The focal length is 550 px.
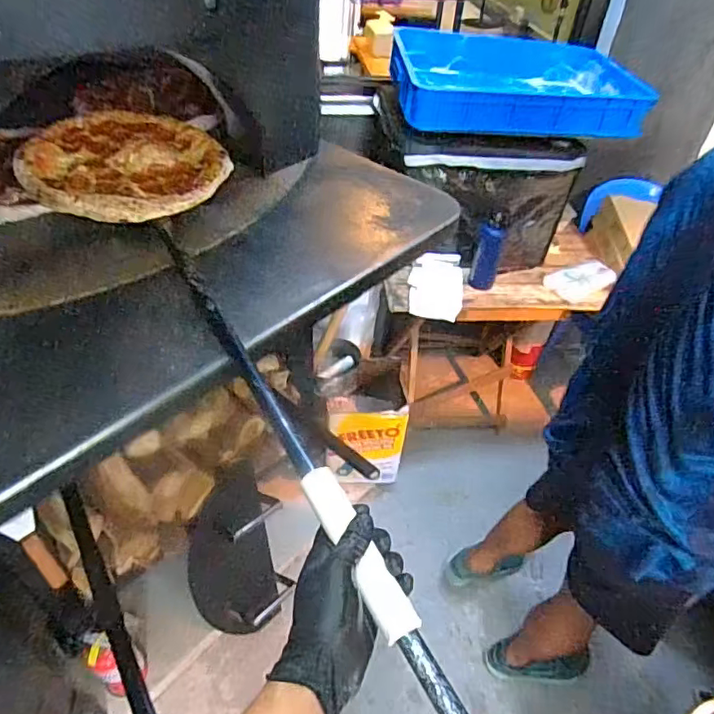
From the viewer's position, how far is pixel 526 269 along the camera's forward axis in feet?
5.161

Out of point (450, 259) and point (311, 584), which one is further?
point (450, 259)

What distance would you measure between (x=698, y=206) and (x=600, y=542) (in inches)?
21.41

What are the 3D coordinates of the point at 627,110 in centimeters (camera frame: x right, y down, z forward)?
(64.0, -58.4, 129.0)

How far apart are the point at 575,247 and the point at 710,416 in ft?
4.259

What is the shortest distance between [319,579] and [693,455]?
19.04 inches

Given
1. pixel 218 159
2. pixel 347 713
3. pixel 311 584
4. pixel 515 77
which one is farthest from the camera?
pixel 515 77

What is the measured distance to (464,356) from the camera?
212.8 centimetres

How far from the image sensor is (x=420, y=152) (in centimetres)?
134.3

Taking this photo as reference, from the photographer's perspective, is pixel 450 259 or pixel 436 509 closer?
pixel 450 259

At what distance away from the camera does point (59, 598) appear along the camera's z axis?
107.9 cm

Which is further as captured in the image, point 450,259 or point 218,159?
point 450,259

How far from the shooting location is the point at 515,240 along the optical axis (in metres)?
1.520

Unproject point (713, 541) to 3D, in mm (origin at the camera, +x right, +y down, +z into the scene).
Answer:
(465, 241, 710)

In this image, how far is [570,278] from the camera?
153.4 cm

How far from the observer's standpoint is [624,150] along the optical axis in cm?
187.0

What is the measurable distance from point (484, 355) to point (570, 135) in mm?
924

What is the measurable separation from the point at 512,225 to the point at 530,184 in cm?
11.6

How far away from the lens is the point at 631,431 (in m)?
0.692

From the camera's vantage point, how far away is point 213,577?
1309 mm

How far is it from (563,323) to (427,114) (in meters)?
1.083

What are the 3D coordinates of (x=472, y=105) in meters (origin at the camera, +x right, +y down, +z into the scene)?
(0.275, -0.600, 1.300)

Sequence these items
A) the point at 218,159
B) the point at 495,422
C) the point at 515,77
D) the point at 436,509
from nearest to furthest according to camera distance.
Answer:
the point at 218,159 < the point at 515,77 < the point at 436,509 < the point at 495,422
